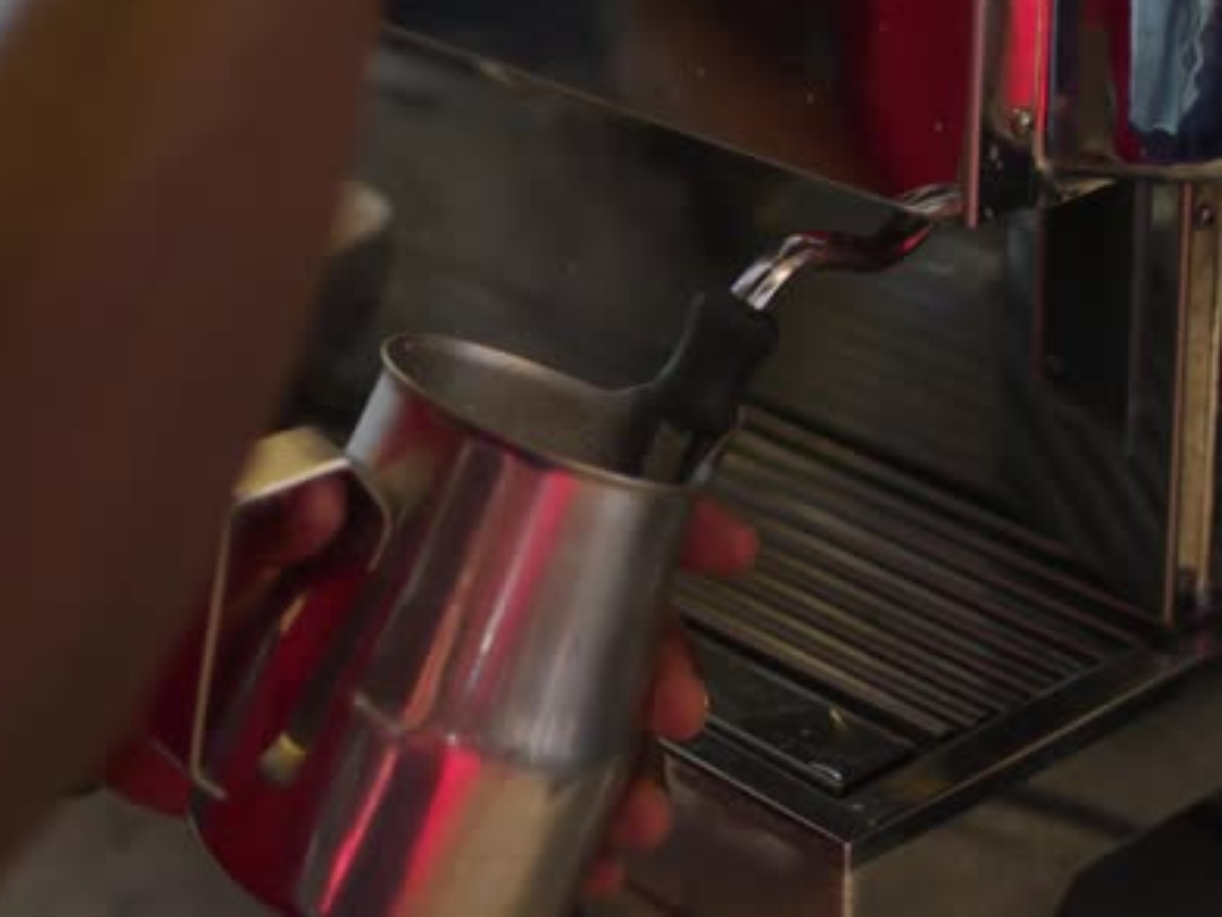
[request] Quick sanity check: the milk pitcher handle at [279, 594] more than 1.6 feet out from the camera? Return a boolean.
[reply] true
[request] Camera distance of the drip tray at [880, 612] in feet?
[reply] roughly 4.6 feet
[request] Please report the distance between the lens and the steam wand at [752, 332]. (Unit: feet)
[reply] roughly 3.8 feet
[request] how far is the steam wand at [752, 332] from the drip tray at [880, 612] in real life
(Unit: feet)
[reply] roughly 0.9 feet
